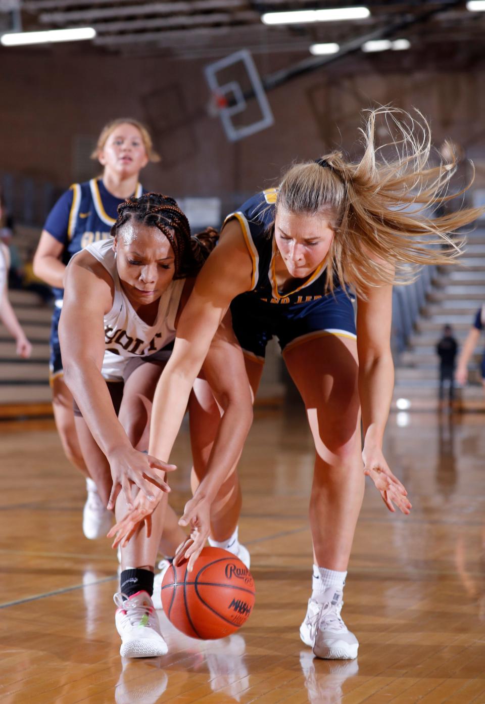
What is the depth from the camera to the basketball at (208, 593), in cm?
234.0
